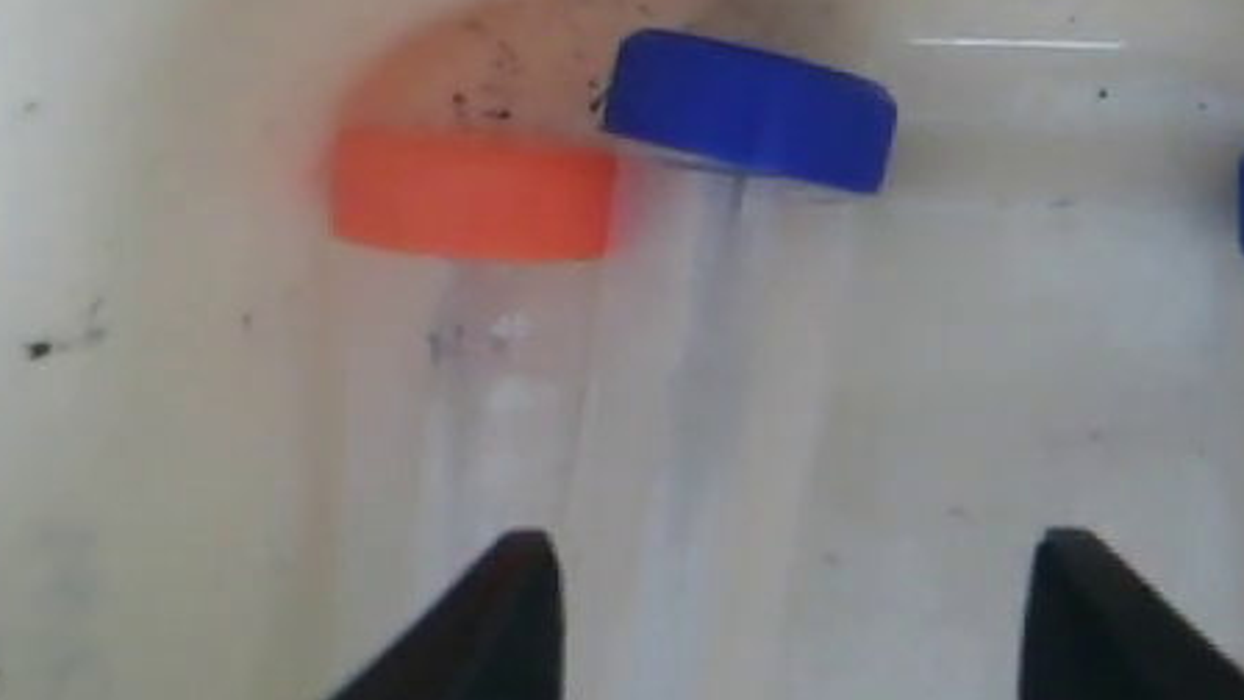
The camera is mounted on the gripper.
Q1. real length of the orange tube at pixel (476, 193)?
A1. 1.4 inches

Q2. Let me know the depth of the orange tube at pixel (476, 193).
A2. 6.2 inches

Q3. What is the depth value of the blue tube at pixel (753, 115)?
A3. 6.1 inches

Q4. check: width of the orange tube at pixel (476, 193) < 1 inch? Return a boolean.
A4. True

